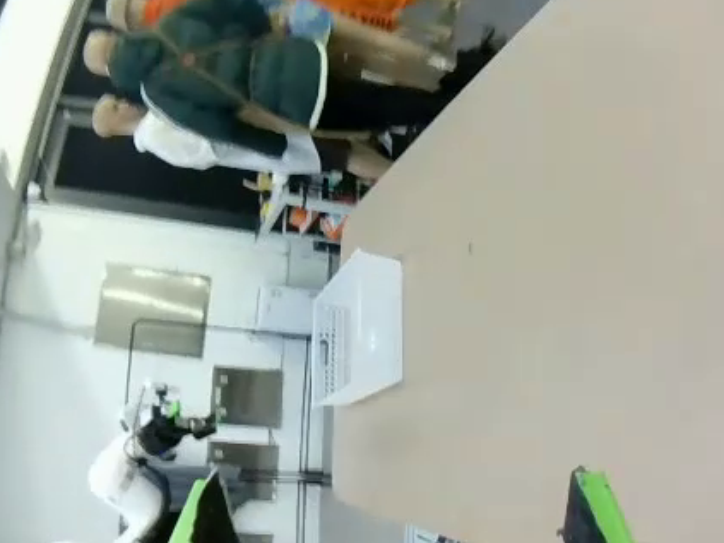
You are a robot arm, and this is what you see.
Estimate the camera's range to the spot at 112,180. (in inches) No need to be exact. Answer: 170 inches.
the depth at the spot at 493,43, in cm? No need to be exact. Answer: 253 centimetres.
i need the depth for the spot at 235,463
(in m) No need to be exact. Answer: 4.09 metres.
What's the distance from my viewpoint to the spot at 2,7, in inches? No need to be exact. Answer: 146 inches.
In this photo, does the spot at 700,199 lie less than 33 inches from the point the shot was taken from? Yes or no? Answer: Yes.
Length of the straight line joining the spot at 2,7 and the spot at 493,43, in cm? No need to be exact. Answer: 351 centimetres.
